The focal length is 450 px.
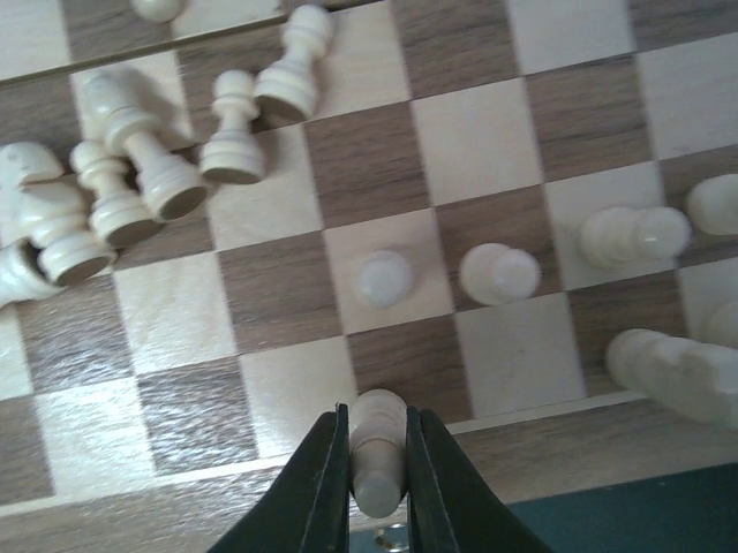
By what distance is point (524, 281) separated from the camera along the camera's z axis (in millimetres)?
96

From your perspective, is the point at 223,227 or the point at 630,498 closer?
the point at 223,227

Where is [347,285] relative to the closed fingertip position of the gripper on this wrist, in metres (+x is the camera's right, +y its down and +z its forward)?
(-0.007, -0.031, 0.029)

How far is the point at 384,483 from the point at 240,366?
0.197ft

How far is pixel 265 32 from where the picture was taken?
12.4 centimetres

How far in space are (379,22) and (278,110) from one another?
0.124 feet

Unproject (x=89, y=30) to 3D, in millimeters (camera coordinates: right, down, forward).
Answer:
(-77, -70, 126)

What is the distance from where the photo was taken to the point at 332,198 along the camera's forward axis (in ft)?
0.407

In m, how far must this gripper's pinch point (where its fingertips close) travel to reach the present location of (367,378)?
0.030

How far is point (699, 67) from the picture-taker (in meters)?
0.119

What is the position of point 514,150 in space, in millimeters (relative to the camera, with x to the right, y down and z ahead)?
(41, -35, 122)

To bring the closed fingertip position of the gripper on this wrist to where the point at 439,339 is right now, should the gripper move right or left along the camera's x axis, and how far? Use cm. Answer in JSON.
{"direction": "right", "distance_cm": 1.8}

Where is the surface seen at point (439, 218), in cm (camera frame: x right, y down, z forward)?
(2.1, -1.6, 12.3)

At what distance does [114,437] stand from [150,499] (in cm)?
2.1

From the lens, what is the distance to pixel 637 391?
4.40 inches

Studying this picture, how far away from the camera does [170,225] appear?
126mm

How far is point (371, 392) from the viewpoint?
0.123 m

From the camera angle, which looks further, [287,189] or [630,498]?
[630,498]

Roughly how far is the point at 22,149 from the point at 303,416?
100 mm

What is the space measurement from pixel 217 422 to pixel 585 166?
0.405 feet

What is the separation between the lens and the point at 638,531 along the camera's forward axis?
14.7cm

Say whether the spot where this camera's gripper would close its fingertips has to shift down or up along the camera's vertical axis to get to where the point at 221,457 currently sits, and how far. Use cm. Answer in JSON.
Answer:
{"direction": "down", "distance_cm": 1.8}

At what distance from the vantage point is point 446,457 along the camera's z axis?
2.70 inches

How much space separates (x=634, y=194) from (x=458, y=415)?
77mm
